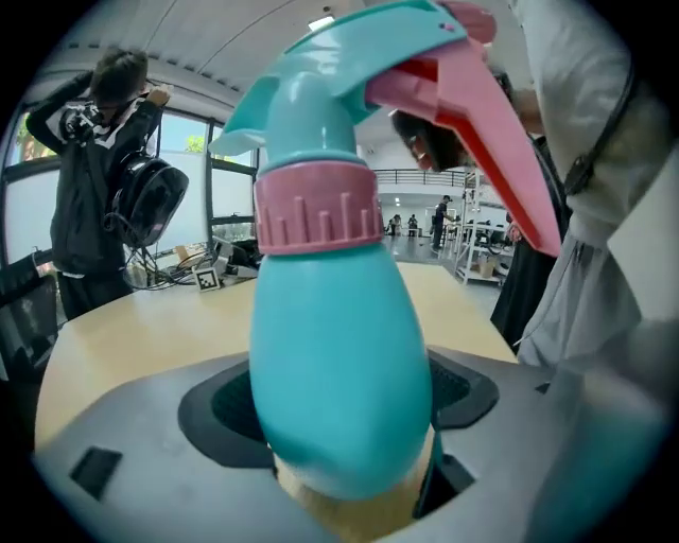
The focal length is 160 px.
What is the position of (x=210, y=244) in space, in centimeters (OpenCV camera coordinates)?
(-188.8, -37.6, 190.0)

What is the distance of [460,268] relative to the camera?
8.522 ft

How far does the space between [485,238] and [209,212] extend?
4251 mm

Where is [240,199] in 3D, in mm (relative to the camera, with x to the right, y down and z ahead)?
(-1659, -1153, 2222)

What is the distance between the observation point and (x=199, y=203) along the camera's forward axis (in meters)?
1.643

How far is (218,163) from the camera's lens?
66.41 inches

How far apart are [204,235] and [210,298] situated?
2221mm

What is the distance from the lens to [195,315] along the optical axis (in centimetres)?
26.0

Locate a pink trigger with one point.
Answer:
[477,118]

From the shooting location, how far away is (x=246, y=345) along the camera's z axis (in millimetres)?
209

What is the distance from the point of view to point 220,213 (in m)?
1.959

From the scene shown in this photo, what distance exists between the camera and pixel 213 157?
62.77 inches

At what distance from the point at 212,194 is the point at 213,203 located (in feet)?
0.403

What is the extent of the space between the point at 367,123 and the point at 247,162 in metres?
2.243

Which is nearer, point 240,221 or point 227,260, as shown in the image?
point 227,260

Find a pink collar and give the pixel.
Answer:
(315, 207)

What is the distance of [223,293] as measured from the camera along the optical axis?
1.220 ft
